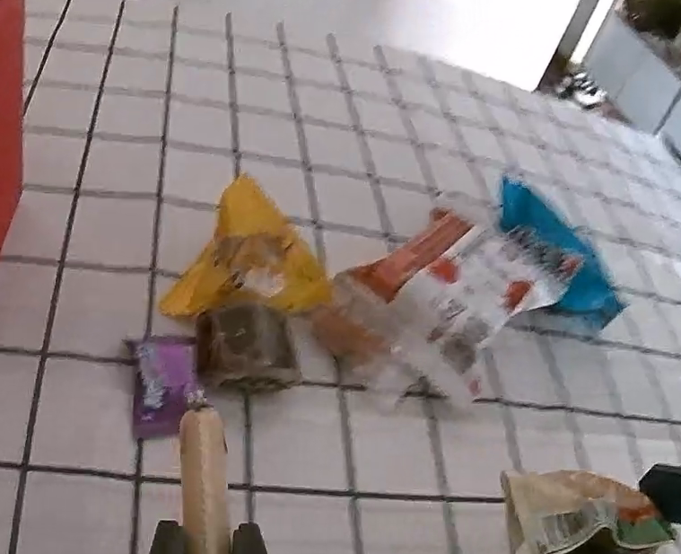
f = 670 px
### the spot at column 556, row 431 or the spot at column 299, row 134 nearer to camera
spot at column 556, row 431

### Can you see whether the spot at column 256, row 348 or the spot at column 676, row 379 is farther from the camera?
spot at column 676, row 379

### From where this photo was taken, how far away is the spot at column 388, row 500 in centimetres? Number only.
22.4

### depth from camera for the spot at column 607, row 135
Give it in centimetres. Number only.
53.7

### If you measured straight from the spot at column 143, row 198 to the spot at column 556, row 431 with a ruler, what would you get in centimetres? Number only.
20.7

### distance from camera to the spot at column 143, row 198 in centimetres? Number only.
28.8

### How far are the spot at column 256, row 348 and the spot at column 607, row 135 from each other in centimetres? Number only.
43.6

